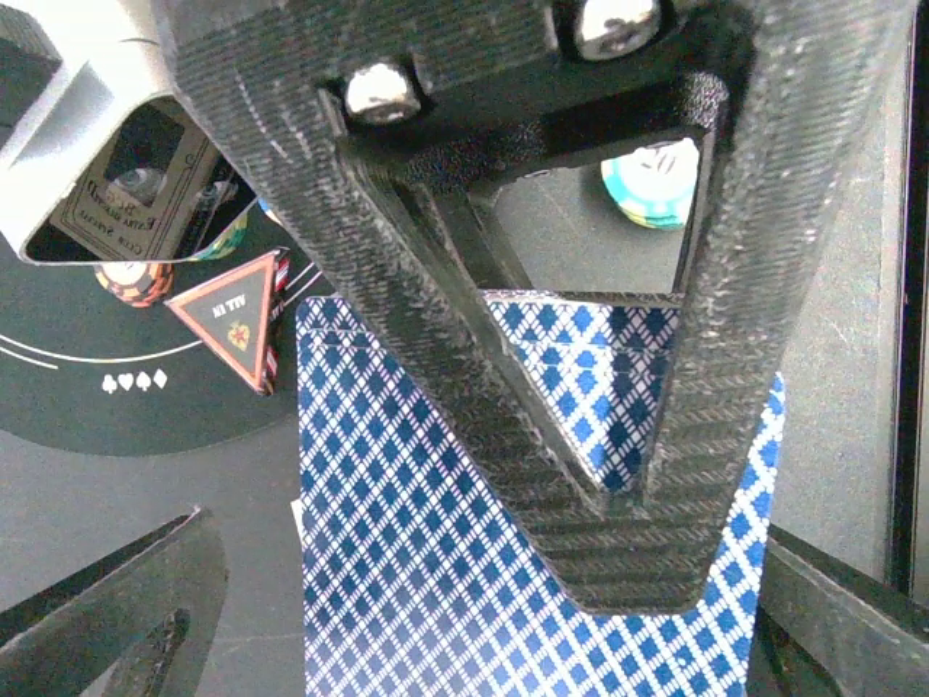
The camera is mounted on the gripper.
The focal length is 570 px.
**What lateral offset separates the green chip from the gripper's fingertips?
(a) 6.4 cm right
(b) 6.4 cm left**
a

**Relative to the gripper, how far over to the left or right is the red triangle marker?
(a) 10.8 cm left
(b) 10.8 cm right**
a

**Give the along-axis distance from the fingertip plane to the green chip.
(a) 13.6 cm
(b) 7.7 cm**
a

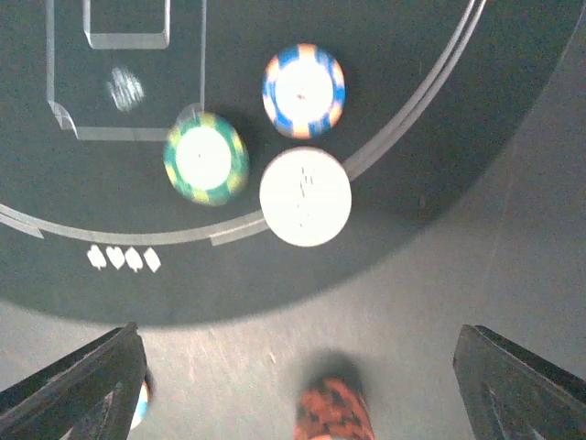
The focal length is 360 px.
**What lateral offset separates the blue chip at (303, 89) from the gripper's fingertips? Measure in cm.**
0.2 cm right.

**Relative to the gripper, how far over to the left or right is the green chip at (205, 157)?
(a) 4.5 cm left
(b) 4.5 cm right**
a

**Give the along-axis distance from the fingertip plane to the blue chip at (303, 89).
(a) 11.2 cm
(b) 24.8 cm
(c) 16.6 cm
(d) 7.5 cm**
a

